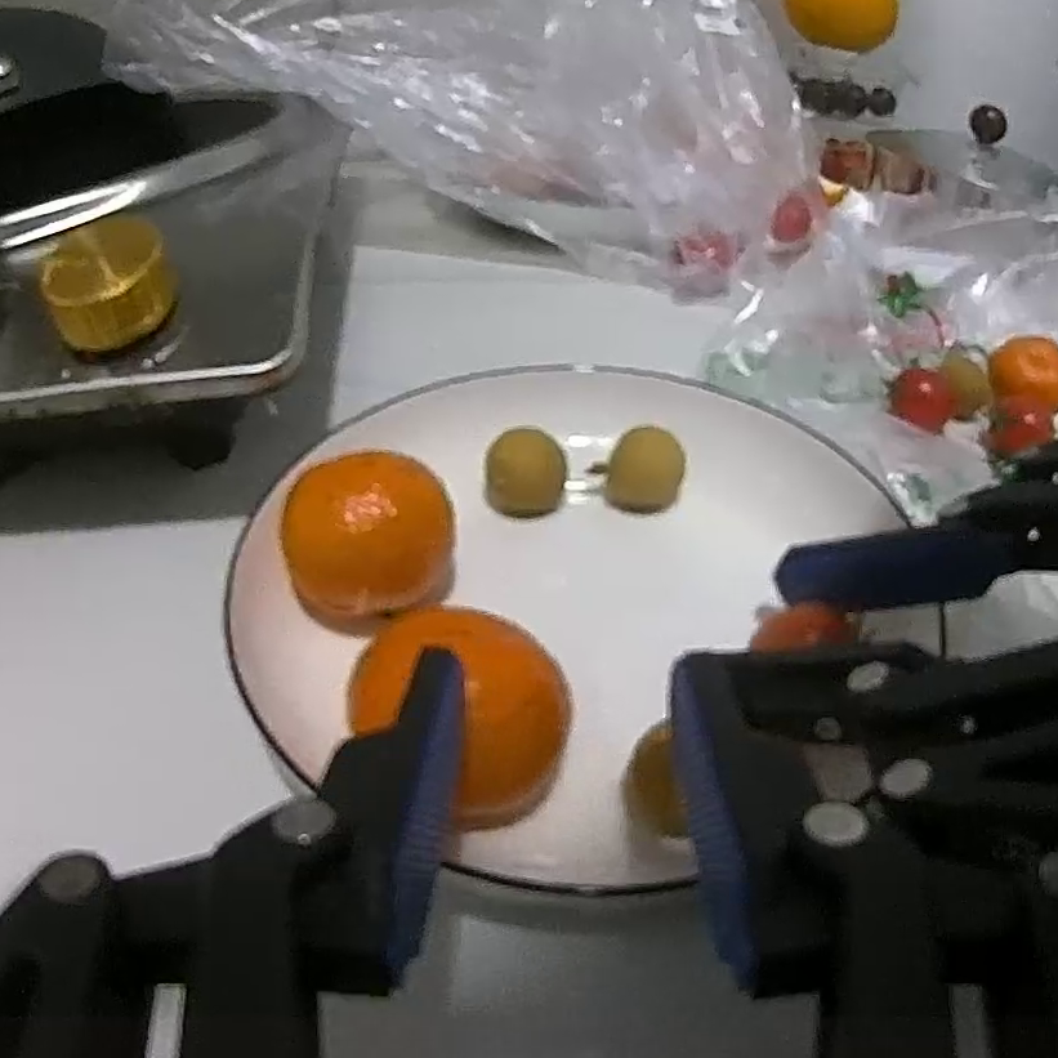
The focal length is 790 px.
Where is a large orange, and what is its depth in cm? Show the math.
Pixel: (367, 532)
Edges: (284, 556), (452, 510)
Size in pixels = √((452 - 284)² + (556 - 510)²) = 174 px
Actual size ≈ 4.3 cm
Distance from the camera = focal length × actual size / size in pixels = 790 × 4.3 / 174 = 19.5 cm
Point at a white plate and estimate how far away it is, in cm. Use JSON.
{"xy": [617, 590], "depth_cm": 21.7}
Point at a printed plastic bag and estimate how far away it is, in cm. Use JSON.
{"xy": [589, 84], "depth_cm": 35.7}
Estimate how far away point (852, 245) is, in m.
0.325
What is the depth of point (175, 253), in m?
0.228
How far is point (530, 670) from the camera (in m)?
0.148
